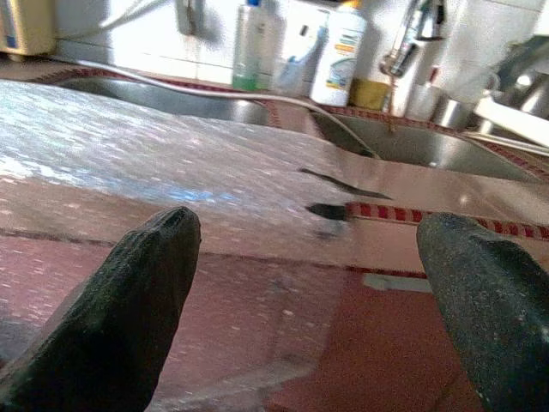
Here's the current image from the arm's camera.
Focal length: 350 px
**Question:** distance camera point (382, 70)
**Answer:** 80.9 centimetres

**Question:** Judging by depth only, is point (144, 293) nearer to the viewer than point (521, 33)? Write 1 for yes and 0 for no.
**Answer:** 1

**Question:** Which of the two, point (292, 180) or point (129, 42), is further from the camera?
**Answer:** point (129, 42)

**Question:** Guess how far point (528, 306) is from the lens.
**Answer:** 6.1 centimetres

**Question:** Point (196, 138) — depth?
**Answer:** 36.9 centimetres

